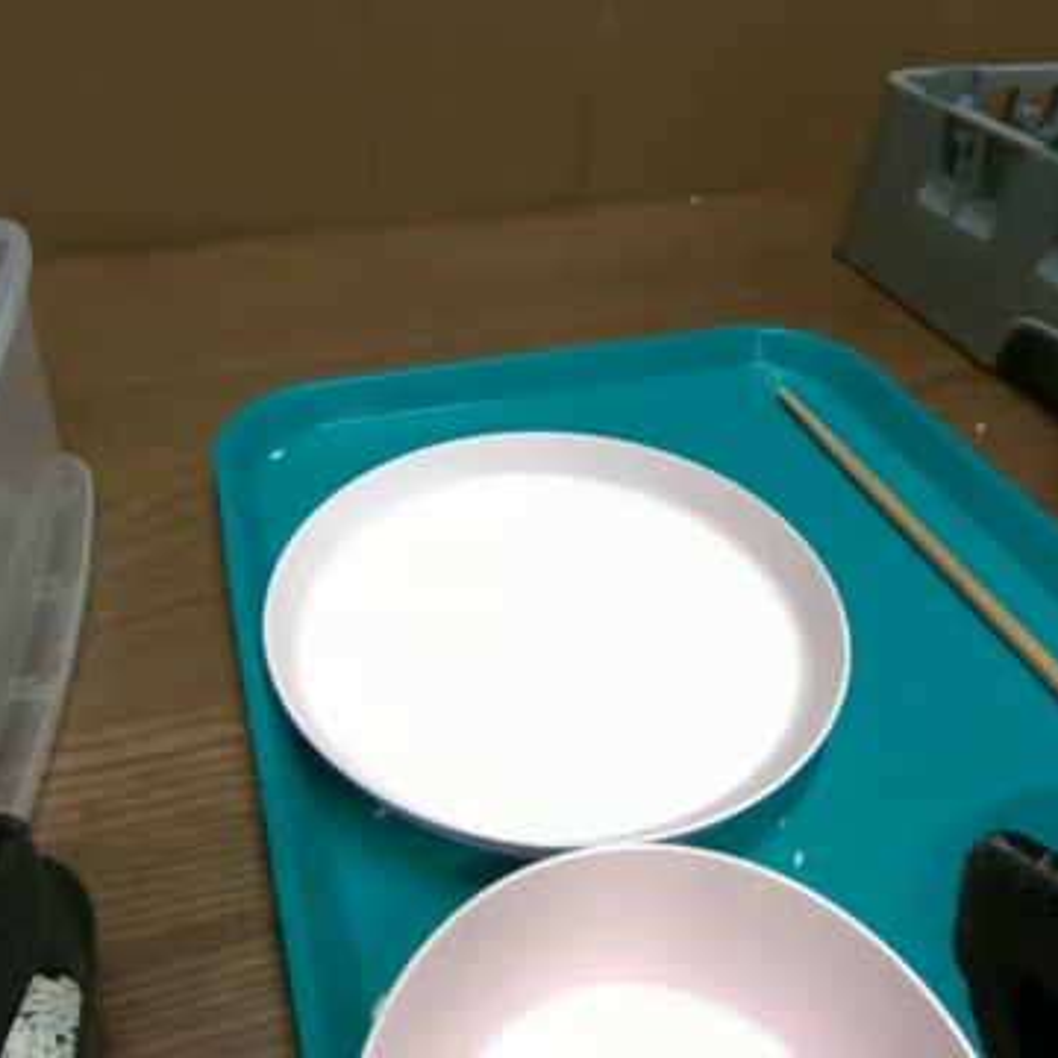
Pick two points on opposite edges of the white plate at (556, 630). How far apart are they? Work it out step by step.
Physical size ≈ 18.1 cm
Edge pixels: (270, 669), (840, 609)
Size in pixels = √((840 − 270)² + (669 − 609)²) = 573 px
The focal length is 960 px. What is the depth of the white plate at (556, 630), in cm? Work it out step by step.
Depth = focal length × physical size / size in pixels = 960 × 18.1 / 573 = 30.3 cm
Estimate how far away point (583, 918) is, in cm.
20.9
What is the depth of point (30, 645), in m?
0.305
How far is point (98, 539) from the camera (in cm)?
35.9
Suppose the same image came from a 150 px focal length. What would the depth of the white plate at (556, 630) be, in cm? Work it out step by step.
Depth = focal length × physical size / size in pixels = 150 × 18.1 / 573 = 4.7 cm
